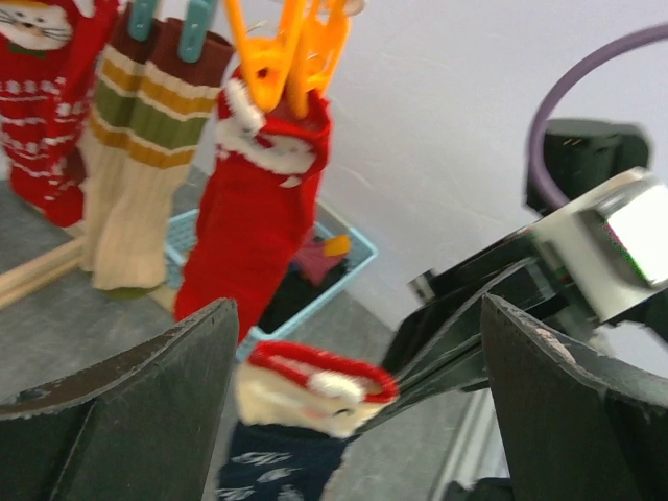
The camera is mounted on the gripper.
Prompt: i need the depth for the surface at column 510, row 287
Use inches.
Response: About 8.3 inches from the camera.

Prompt: Given the surface at column 229, row 458 and the surface at column 601, row 316, return the one closer to the camera.
Response: The surface at column 601, row 316 sits closer.

Prompt: the surface at column 325, row 165 vs the surface at column 328, row 411, which is further away
Response: The surface at column 325, row 165 is deeper.

